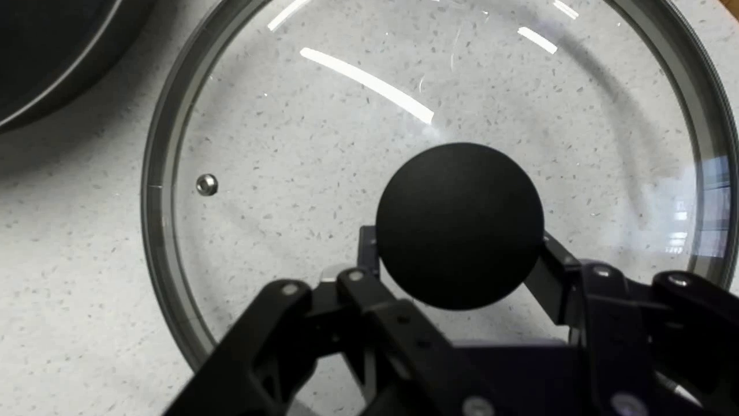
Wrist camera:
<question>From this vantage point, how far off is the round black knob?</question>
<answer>About 0.147 m.</answer>
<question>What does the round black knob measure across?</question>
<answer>About 0.058 m.</answer>
